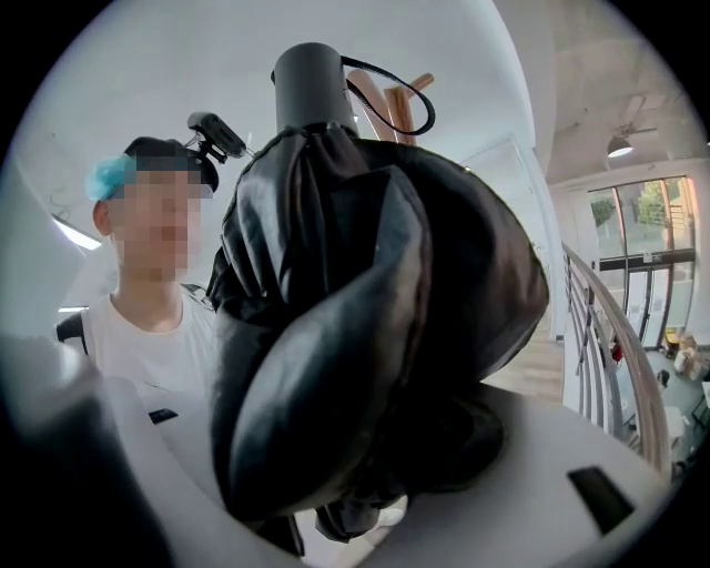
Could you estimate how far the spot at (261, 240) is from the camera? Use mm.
103 millimeters
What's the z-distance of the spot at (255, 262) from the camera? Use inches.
4.1 inches
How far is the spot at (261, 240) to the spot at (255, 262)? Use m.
0.016 meters
